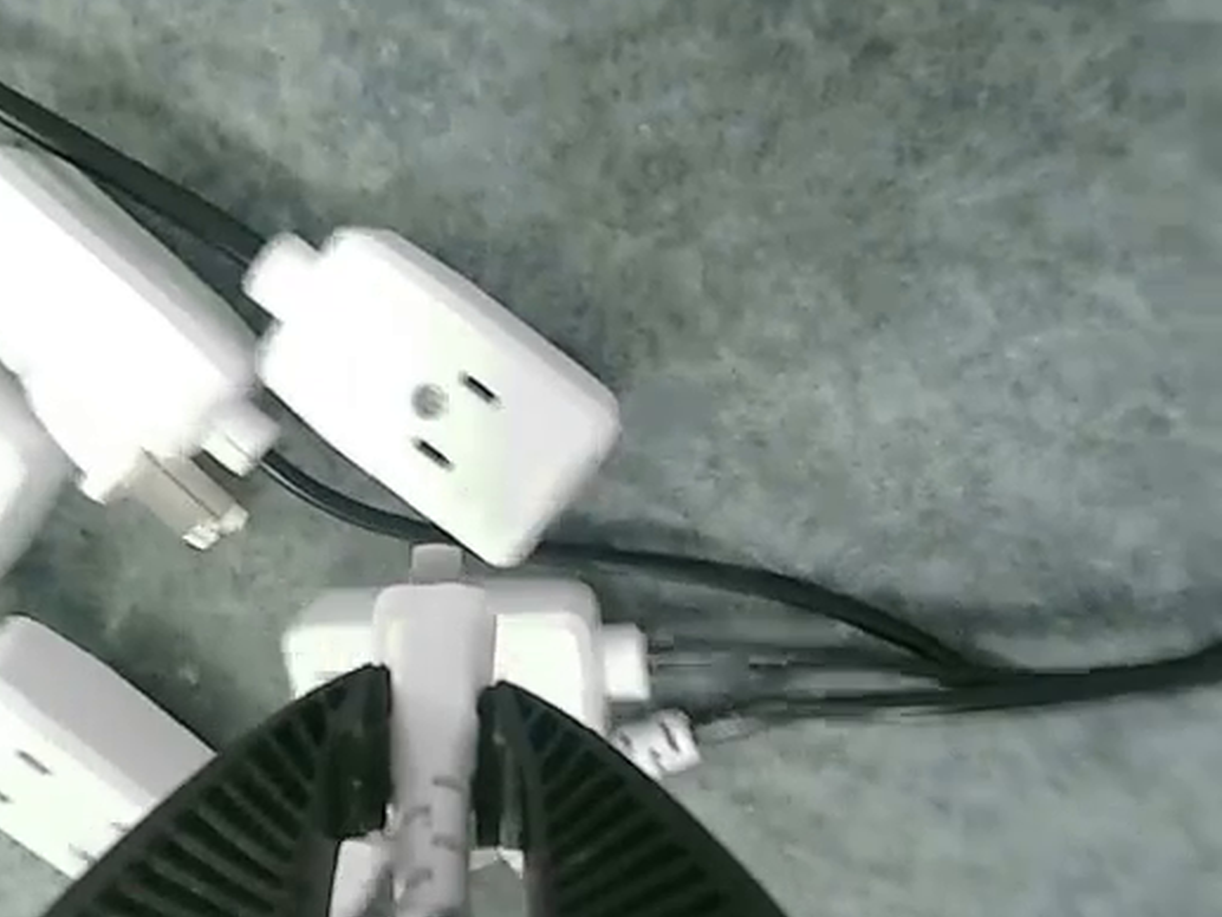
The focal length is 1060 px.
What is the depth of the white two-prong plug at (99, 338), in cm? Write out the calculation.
Actual size ≈ 3.2 cm
Opposite edges: (29, 393), (188, 270)
Size in the image = √((188 − 29)² + (393 − 270)²) = 201 px
Distance = focal length × actual size ÷ size in the image = 1060 × 3.2 ÷ 201 = 16.9 cm
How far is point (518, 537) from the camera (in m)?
0.17
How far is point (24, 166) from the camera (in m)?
0.17
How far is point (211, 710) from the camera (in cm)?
20.5
